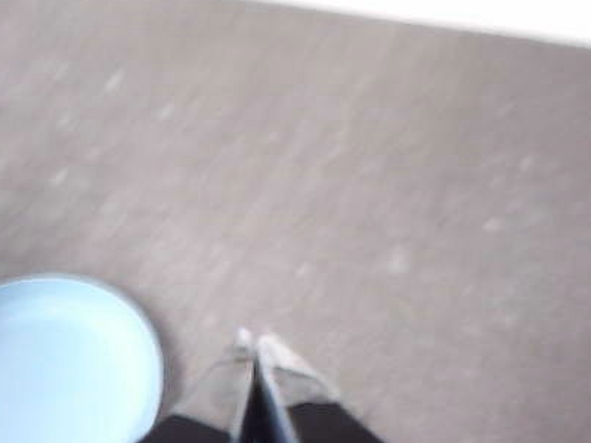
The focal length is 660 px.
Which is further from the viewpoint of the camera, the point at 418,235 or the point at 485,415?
the point at 418,235

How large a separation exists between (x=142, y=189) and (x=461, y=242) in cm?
27.6

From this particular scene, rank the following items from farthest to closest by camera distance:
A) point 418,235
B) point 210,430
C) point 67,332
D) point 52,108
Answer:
point 52,108
point 418,235
point 67,332
point 210,430

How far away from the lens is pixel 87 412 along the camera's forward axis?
443 mm

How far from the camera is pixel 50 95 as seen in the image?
68.0 centimetres

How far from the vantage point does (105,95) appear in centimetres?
67.7

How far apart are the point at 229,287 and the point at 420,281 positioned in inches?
5.76

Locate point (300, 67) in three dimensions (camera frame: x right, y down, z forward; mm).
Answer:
(5, -161, 697)

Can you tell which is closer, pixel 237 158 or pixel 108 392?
pixel 108 392

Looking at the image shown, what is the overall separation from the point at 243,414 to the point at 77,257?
0.47 meters

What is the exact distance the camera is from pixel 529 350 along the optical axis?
47.3cm

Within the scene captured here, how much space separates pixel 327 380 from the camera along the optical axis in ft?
1.52

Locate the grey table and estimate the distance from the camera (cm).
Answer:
(438, 182), 58.2 cm

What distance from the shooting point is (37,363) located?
0.47 metres

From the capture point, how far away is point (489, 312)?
0.49 m

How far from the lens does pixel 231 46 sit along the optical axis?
726 millimetres

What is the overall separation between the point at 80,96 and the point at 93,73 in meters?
0.04

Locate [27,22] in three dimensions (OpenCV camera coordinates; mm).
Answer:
(-315, -234, 771)
